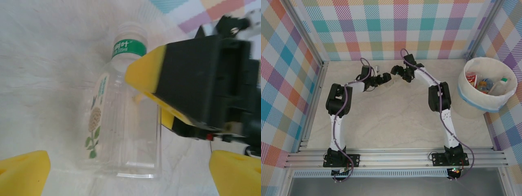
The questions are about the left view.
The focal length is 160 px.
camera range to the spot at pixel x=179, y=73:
10.0 centimeters
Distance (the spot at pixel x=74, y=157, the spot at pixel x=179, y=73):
11.3 centimeters
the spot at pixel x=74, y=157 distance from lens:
14.2 centimeters
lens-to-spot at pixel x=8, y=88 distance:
11.4 centimeters
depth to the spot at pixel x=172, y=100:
9.8 centimeters
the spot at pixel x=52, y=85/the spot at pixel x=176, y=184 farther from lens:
the spot at pixel x=176, y=184
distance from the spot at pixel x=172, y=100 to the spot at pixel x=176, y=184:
23.6 centimeters
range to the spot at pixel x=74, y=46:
16.6 centimeters
